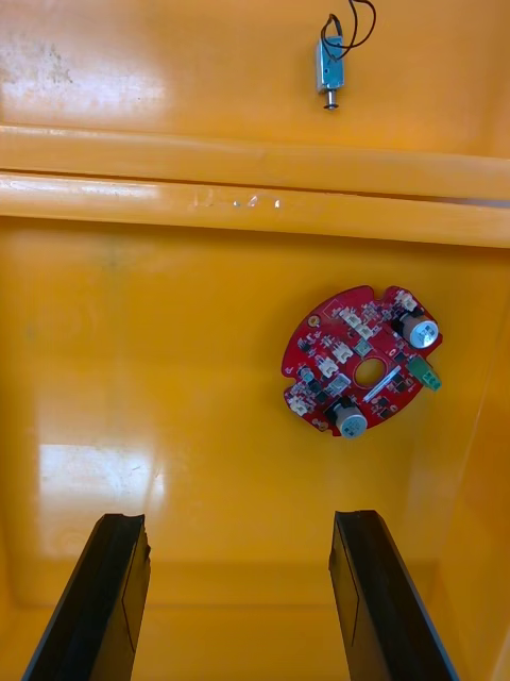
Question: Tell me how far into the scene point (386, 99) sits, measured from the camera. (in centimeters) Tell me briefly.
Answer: In this image, the depth of point (386, 99) is roughly 20.1 centimeters.

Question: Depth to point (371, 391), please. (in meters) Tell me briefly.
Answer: Relative to the camera, point (371, 391) sits at a depth of 0.243 meters.

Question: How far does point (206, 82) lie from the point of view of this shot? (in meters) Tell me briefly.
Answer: Point (206, 82) has a depth from the camera of 0.195 meters.

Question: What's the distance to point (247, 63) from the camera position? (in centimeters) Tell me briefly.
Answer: Along the camera's viewing axis, point (247, 63) is 19.3 centimeters out.

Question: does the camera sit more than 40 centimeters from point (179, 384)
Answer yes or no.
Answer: No

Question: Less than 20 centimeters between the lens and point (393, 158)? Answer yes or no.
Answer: Yes

